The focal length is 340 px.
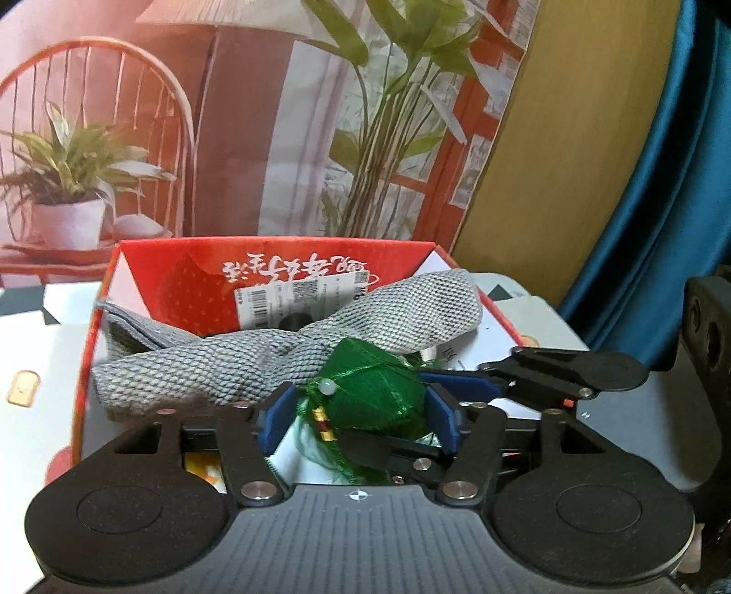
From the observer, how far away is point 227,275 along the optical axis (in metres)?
0.266

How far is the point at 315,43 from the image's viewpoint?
35.4cm

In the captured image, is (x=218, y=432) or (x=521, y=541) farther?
(x=218, y=432)

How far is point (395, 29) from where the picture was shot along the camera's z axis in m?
0.366

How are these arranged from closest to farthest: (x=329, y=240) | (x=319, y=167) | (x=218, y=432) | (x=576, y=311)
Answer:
(x=218, y=432) → (x=329, y=240) → (x=319, y=167) → (x=576, y=311)

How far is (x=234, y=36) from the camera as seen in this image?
1.019 feet

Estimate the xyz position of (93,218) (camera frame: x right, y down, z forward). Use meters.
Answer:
(-0.400, -0.131, 0.386)

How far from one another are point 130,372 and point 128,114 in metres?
0.402

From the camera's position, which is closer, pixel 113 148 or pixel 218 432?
pixel 218 432

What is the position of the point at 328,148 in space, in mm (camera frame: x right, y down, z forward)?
(-45, -233, 470)

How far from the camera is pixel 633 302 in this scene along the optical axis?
0.493m

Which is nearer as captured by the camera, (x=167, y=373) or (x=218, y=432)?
(x=218, y=432)

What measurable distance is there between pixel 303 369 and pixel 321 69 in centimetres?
41.0

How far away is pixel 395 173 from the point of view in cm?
53.3

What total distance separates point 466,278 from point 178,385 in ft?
0.714

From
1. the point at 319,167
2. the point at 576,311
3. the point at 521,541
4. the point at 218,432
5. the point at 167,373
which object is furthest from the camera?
the point at 576,311

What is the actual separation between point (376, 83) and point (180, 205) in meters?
0.339

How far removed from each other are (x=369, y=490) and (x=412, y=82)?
530mm

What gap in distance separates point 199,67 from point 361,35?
0.730 ft

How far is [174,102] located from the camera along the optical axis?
34.0 cm

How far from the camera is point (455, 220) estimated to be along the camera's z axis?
2.081 ft

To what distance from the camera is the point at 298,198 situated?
19.96 inches

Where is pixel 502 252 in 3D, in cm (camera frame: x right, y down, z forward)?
(29.6, -11.0, 66.2)
